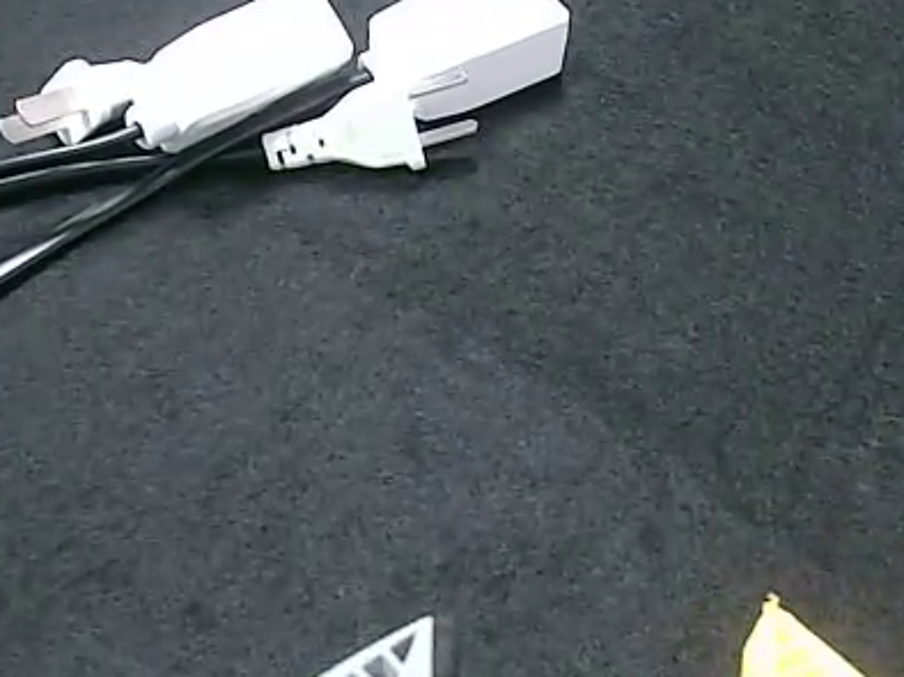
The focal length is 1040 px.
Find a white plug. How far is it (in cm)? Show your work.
Pixel: (368, 131)
Endpoints: (368, 86), (369, 166)
Size in pixels = sqrt((369 - 368)^2 + (166 - 86)^2) = 80 px
True size: about 1.8 cm
Distance from the camera = focal length * true size / size in pixels = 1040 * 1.8 / 80 = 23.4 cm
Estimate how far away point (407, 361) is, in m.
0.220
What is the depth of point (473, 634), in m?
0.190
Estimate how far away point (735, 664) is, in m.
0.191
